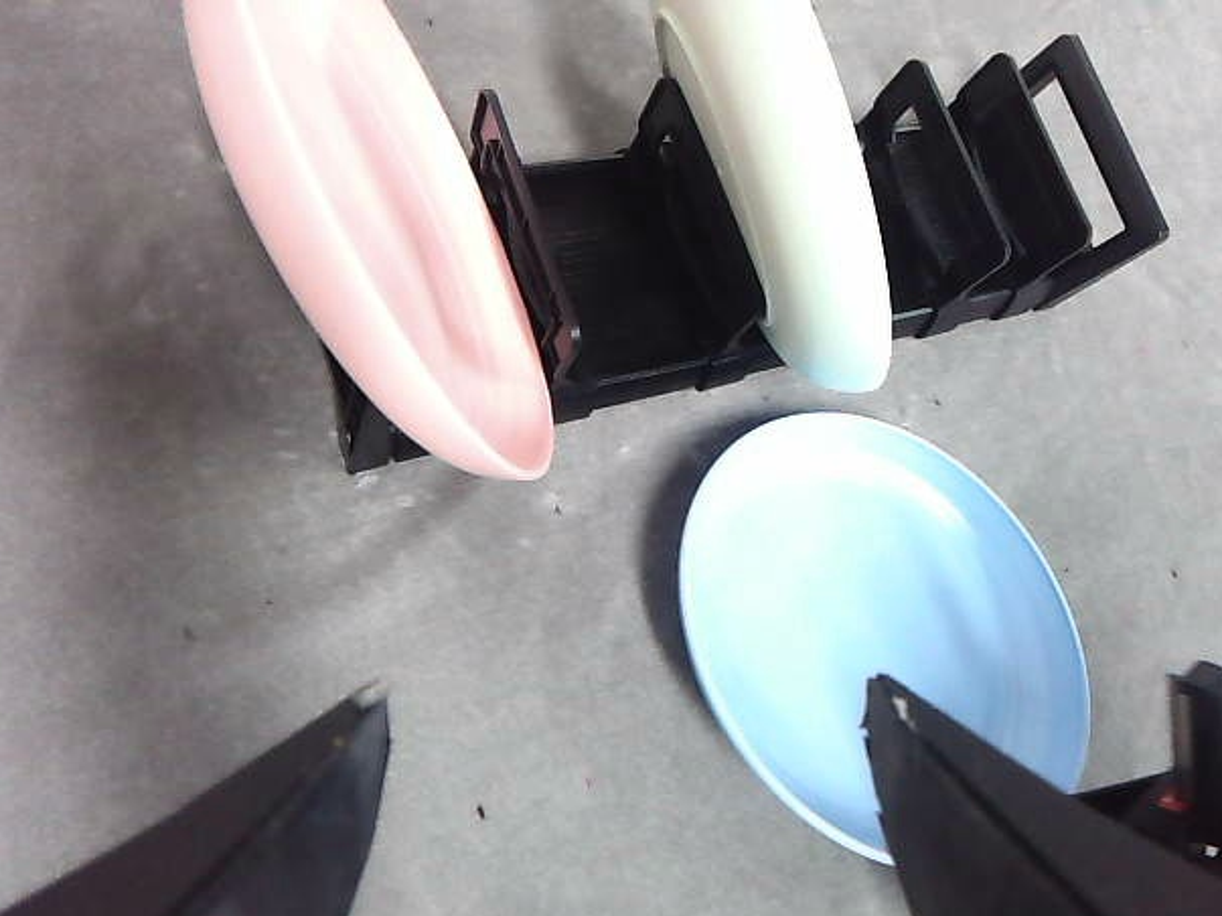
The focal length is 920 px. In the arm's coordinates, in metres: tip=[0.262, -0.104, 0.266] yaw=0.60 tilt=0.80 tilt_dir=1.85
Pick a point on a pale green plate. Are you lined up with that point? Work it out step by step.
Pale green plate: at (777, 183)
Going straight down, the gripper lands at: (429, 810)
Offset right in the image ≈ 0.071 m
Offset up in the image ≈ 0.172 m
Image right, in the arm's axes = (cos(yaw), sin(yaw)) = (cos(0.60), sin(0.60)) = (0.825, 0.565)
Image up, in the arm's axes = (-sin(yaw), cos(yaw)) = (-0.565, 0.825)
Move = offset right · image right + offset up · image up = 0.071 · (0.825, 0.565) + 0.172 · (-0.565, 0.825) = (-0.039, 0.182) m
New position = tip + move = (0.262, -0.104) + (-0.039, 0.182) = (0.223, 0.078) m
Length of the move = √((-0.039)² + 0.182²) = 0.186 m
Lined up (within 0.02 m)? 0.186 ≥ 0.02, so no
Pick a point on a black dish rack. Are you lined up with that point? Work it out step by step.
Black dish rack: at (635, 264)
Going straight down, the gripper lands at: (429, 810)
Offset right in the image ≈ 0.072 m
Offset up in the image ≈ 0.238 m
Image right, in the arm's axes = (cos(yaw), sin(yaw)) = (cos(0.60), sin(0.60)) = (0.825, 0.565)
Image up, in the arm's axes = (-sin(yaw), cos(yaw)) = (-0.565, 0.825)
Move = offset right · image right + offset up · image up = 0.072 · (0.825, 0.565) + 0.238 · (-0.565, 0.825) = (-0.075, 0.237) m
New position = tip + move = (0.262, -0.104) + (-0.075, 0.237) = (0.187, 0.133) m
Length of the move = √((-0.075)² + 0.237²) = 0.249 m
Lined up (within 0.02 m)? 0.249 ≥ 0.02, so no
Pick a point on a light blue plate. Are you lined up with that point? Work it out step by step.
Light blue plate: at (878, 588)
Going straight down, the gripper lands at: (429, 810)
Offset right in the image ≈ 0.202 m
Offset up in the image ≈ 0.102 m
Image right, in the arm's axes = (cos(yaw), sin(yaw)) = (cos(0.60), sin(0.60)) = (0.825, 0.565)
Image up, in the arm's axes = (-sin(yaw), cos(yaw)) = (-0.565, 0.825)
Move = offset right · image right + offset up · image up = 0.202 · (0.825, 0.565) + 0.102 · (-0.565, 0.825) = (0.109, 0.198) m
New position = tip + move = (0.262, -0.104) + (0.109, 0.198) = (0.371, 0.094) m
Length of the move = √(0.109² + 0.198²) = 0.226 m
Lined up (within 0.02 m)? 0.226 ≥ 0.02, so no
